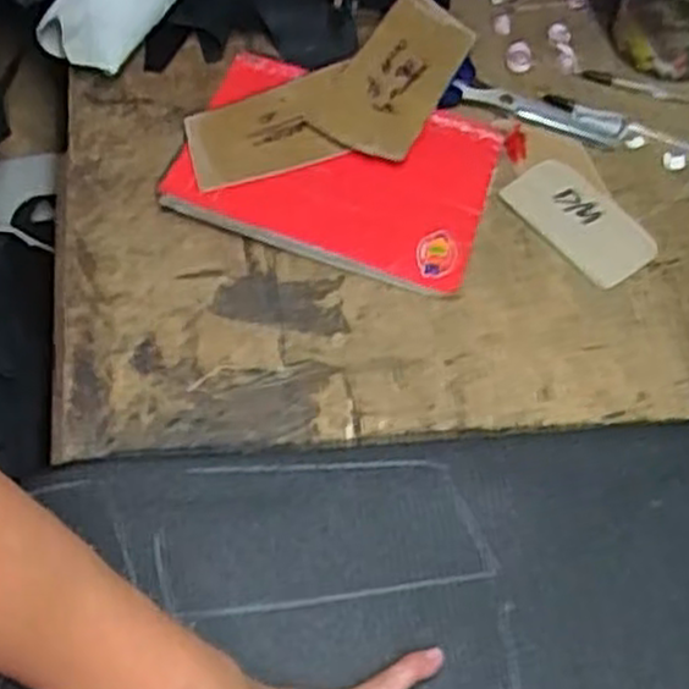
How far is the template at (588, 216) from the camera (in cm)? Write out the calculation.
Edges: (525, 170), (638, 272)
Physical size ≈ 10.0 cm
Size in the image = √((638 - 525)² + (272 - 170)²) = 152 px
Focal length ≈ 940 px
Distance = focal length × physical size / size in the image = 940 × 10.0 / 152 = 61.8 cm
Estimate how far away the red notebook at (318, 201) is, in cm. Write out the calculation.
Edges: (180, 146), (474, 236)
Physical size ≈ 20.4 cm
Size in the image = √((474 - 180)² + (236 - 146)²) = 307 px
Distance = focal length × physical size / size in the image = 940 × 20.4 / 307 = 62.5 cm
